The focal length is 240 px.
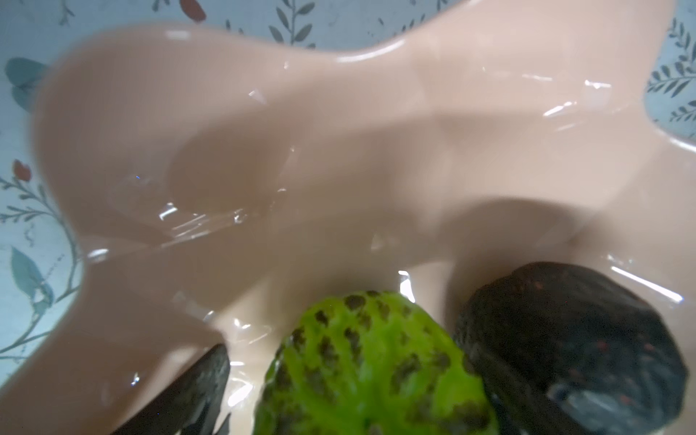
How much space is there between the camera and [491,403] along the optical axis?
0.078 m

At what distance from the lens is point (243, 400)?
131 mm

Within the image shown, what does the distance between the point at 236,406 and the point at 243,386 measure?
0.041 feet

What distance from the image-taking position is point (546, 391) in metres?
0.076

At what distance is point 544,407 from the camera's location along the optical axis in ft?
0.209

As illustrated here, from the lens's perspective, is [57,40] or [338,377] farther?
[57,40]

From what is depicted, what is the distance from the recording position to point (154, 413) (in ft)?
0.207

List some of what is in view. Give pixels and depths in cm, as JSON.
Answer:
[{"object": "bumpy lime-green round fruit", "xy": [369, 369], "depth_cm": 6.7}]

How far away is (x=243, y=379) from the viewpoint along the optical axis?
0.420 feet

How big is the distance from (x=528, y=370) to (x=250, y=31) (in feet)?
0.501

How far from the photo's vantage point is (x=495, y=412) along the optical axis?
3.00 inches

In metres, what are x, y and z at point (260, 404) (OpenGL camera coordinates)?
(-0.025, -0.050, -0.069)

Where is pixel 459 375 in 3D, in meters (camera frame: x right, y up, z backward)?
(0.031, -0.041, -0.067)

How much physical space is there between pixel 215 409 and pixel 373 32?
148 millimetres

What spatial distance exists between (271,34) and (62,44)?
7.3 centimetres

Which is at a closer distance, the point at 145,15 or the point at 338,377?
the point at 338,377

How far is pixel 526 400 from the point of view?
6.7cm
